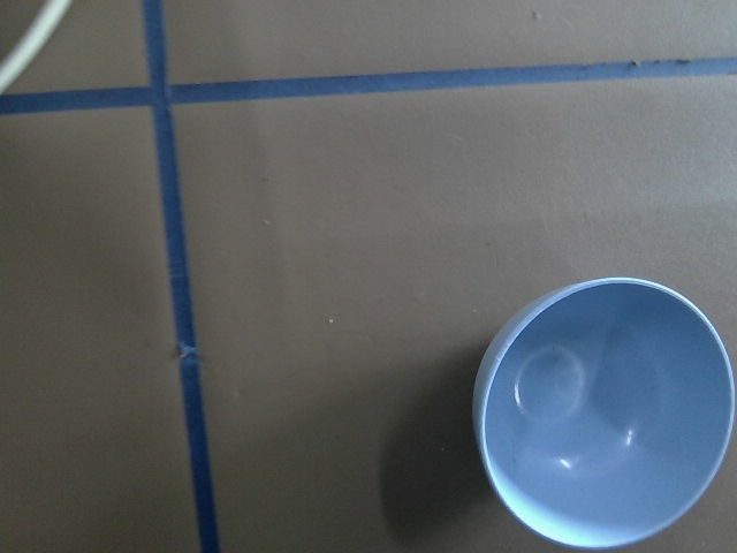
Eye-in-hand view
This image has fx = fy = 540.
Operator: Checking: how far is the surface at column 362, row 157 from my camera right now in cm?
Robot: 28.8
Operator: Estimate the camera's range to the surface at column 363, row 122. (in cm)
Robot: 28.7
Operator: Distance of the surface at column 403, row 446 from camera < 10 cm?
Robot: No
Operator: Estimate the distance between the camera and the surface at column 485, row 217. (in cm)
Robot: 30.0
Operator: What's the camera depth reading for the surface at column 509, row 214 in cm?
Robot: 30.2
Operator: Give the depth of the surface at column 572, row 466 relative to the camera. (in cm)
Robot: 29.3
Operator: What's the distance to the surface at column 527, row 297 from the camera position in cm?
Robot: 30.8
Operator: Estimate how far the surface at column 485, row 217 lies from the surface at column 527, row 297 in the physical scene. (in cm)
Robot: 5.3
